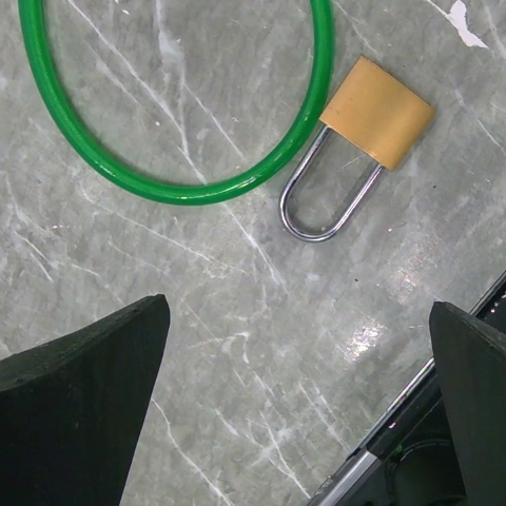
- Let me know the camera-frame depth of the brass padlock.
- About 11 inches.
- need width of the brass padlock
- Roughly 2 inches.
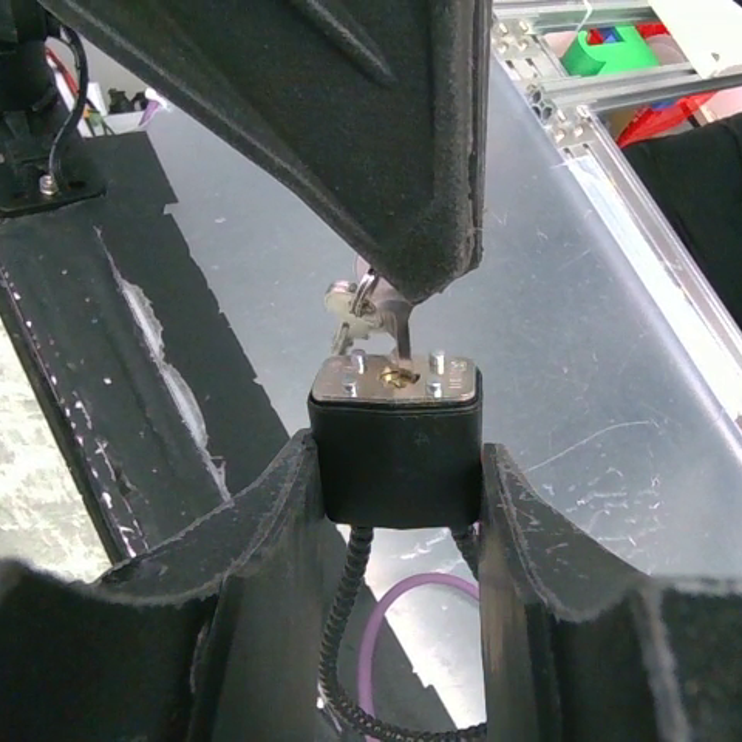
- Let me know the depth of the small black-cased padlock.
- About 5 inches.
